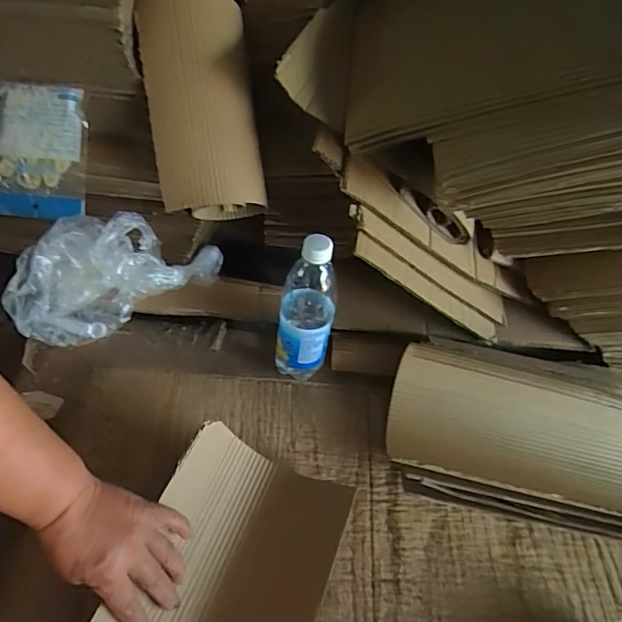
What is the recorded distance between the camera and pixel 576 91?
1.687 feet

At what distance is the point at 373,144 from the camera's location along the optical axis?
0.58 metres

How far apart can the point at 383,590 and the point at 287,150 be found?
1.827 feet

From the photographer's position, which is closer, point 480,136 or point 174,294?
point 480,136

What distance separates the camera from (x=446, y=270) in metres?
0.67

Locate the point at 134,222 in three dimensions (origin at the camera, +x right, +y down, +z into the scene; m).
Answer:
(-0.224, -0.112, 0.615)

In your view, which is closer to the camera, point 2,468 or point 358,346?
point 2,468

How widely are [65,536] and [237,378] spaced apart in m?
0.30

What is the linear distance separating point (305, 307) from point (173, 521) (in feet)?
1.00

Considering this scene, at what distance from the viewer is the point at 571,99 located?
504 mm

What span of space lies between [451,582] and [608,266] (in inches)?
17.94

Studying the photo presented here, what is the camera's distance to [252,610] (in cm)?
48.9

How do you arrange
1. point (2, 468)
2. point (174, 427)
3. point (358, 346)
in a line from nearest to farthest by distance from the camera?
point (2, 468) < point (174, 427) < point (358, 346)

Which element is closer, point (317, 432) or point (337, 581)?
point (337, 581)

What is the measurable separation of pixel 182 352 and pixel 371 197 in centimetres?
33.1

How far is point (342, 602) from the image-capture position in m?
0.52

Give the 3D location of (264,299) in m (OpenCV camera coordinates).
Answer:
(-0.067, -0.017, 0.707)

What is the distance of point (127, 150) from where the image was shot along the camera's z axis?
2.163 feet

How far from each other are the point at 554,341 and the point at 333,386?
1.068 ft

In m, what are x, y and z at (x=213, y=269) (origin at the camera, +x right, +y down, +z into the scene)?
(-0.140, -0.060, 0.696)

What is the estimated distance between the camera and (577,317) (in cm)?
67.8

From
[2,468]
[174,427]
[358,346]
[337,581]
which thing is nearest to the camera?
[2,468]

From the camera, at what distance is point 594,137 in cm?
49.4
